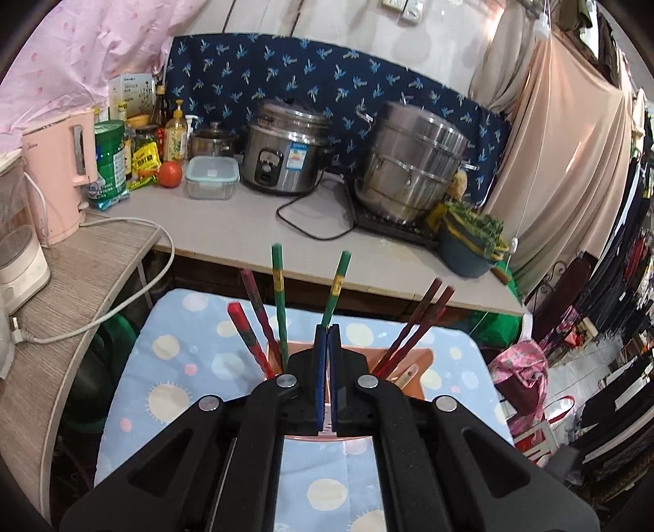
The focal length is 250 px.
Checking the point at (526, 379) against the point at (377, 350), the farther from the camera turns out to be the point at (526, 379).
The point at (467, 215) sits sixty-one centimetres from the camera.
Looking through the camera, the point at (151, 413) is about twenty-three centimetres away.
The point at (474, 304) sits fifty-nine centimetres from the camera.
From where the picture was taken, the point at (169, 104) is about seventy centimetres away.
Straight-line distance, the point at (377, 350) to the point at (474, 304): forty-eight centimetres.
